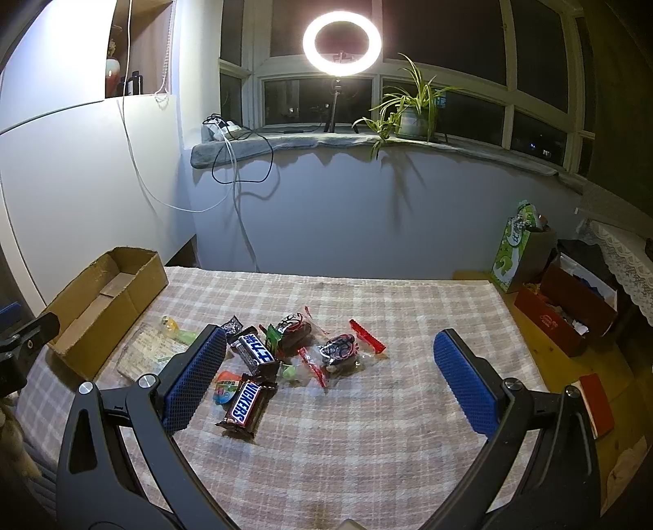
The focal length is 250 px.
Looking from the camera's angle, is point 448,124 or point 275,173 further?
point 448,124

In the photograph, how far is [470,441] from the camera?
16.9 cm

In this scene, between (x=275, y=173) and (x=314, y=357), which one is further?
(x=275, y=173)

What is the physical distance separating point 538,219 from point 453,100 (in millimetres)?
901

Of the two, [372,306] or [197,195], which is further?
[197,195]

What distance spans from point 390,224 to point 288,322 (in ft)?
1.85

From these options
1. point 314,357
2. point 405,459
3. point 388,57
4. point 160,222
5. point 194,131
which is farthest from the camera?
point 388,57

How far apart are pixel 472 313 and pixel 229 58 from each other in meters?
1.39

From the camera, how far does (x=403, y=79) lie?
1.05m

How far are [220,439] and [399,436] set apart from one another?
0.565 ft

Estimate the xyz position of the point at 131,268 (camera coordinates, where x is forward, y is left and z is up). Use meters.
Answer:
(0.392, 0.394, -0.023)

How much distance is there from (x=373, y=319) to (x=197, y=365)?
0.28 meters

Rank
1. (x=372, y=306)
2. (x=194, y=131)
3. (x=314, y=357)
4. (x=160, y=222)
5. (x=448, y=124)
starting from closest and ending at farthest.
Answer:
(x=314, y=357) → (x=372, y=306) → (x=160, y=222) → (x=194, y=131) → (x=448, y=124)

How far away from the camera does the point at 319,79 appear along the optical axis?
1122mm

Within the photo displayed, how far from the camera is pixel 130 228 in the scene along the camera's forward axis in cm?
49.8

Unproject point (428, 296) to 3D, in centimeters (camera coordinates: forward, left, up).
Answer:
(36.6, -15.7, -6.0)

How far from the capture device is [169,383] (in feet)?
0.20

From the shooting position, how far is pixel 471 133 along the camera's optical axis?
1.16m

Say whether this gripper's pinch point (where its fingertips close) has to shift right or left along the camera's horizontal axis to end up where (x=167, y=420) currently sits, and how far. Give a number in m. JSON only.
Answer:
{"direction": "left", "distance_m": 0.049}

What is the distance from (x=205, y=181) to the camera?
728 mm

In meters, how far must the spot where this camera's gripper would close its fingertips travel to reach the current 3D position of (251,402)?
0.15

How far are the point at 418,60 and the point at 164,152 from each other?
127.8 centimetres

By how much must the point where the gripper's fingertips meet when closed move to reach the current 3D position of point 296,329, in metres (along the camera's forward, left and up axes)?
(0.153, 0.038, -0.047)

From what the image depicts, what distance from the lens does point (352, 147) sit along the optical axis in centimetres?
65.4

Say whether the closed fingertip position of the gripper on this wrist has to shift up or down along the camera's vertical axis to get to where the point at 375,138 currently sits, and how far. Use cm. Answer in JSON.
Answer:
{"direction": "up", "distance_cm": 36.2}

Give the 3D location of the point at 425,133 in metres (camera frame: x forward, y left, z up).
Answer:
(0.612, -0.276, 0.353)

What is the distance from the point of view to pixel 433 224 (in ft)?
2.45
